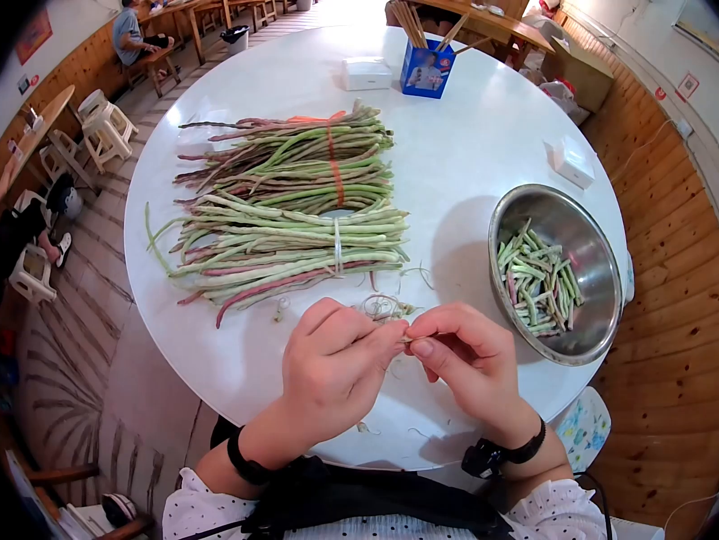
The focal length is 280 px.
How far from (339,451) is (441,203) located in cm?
39.0

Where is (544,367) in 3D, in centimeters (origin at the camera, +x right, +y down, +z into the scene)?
(27.6, 14.9, 32.9)

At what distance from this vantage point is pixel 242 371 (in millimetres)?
318

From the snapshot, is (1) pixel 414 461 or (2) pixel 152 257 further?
(2) pixel 152 257

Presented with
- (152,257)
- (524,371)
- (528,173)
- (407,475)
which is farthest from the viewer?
(528,173)

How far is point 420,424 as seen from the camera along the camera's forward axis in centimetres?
30.4

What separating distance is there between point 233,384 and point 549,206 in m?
0.533

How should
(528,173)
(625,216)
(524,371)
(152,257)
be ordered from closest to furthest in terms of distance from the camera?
(524,371) < (152,257) < (528,173) < (625,216)

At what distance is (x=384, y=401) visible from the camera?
0.314 m

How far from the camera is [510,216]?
1.234 ft

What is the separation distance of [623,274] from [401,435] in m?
0.593

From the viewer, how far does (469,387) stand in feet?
0.616

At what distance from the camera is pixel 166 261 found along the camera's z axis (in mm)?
357

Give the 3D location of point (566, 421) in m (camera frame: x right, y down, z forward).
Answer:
(0.615, 0.466, 0.564)

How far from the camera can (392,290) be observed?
36.7 centimetres

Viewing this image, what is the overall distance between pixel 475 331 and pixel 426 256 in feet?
0.672

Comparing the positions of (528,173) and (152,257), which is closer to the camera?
(152,257)

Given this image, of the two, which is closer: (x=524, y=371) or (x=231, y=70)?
(x=524, y=371)

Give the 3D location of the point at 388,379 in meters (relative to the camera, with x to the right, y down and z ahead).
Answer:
(0.035, 0.135, 0.324)

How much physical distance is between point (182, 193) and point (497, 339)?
19.94 inches

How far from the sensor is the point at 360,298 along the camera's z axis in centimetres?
36.0

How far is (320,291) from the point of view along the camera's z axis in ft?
1.185

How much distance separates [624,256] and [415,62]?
0.650 meters
